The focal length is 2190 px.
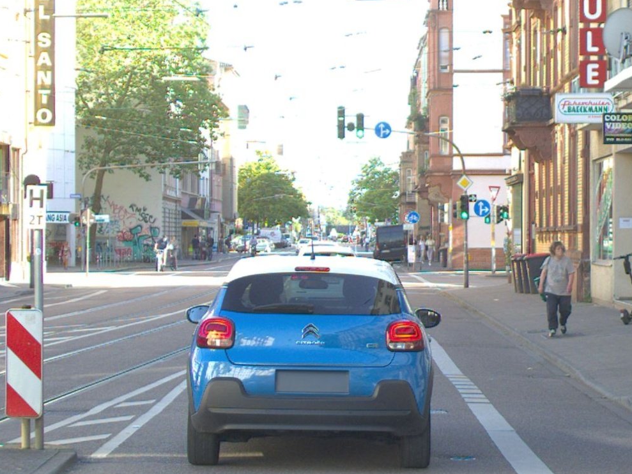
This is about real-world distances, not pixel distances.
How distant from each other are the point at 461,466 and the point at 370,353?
5.16 feet

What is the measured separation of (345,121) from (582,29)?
2072cm

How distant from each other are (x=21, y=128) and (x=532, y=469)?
63.3 meters

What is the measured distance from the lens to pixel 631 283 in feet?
149

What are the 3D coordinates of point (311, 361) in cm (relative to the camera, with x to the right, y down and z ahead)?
(-3, 81, 1434)

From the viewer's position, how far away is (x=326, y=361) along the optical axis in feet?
47.1

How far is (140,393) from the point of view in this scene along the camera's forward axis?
22639 mm

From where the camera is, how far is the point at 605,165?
50.1 metres

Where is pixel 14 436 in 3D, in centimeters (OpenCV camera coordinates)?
(-243, 160, 1770)

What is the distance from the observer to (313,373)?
1433cm

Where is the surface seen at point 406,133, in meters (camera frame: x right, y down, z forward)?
(3.05, -3.47, 73.85)

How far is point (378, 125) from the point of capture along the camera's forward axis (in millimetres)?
73616

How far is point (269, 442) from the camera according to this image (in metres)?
15.0

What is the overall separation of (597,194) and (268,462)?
123ft

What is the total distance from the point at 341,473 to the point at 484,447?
2540 mm

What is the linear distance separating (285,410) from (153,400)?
24.6 feet

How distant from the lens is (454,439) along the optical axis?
58.4 feet

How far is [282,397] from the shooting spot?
14334 millimetres
